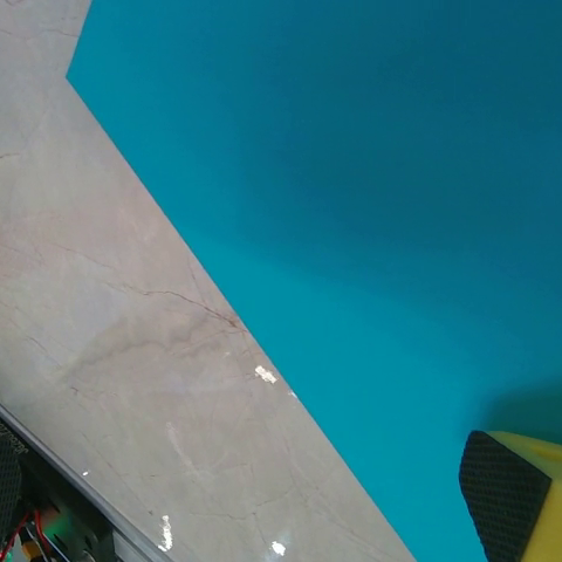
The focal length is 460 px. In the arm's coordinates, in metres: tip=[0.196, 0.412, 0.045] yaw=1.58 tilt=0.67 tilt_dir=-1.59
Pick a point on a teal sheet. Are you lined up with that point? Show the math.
Teal sheet: at (381, 170)
Spot straight below the gripper: (321, 375)
Gap right in the image ~ 0.009 m
Gap up in the image ~ 0.053 m
Image right, in the arm's axes = (cos(yaw), sin(yaw)) = (cos(1.58), sin(1.58)) = (-0.009, 1.000)
Image up, in the arm's axes = (-sin(yaw), cos(yaw)) = (-1.000, -0.009)
Move = gap right * image right + gap up * image up = 0.009 * (-0.009, 1.000) + 0.053 * (-1.000, -0.009) = (-0.053, 0.009) m
Goal = tip + move = (0.196, 0.412) + (-0.053, 0.009) = (0.143, 0.421) m
Distance to move = sqrt((-0.053)**2 + 0.009**2) = 0.054 m
Lined up (within 0.02 m)? 0.054 >= 0.02, so no
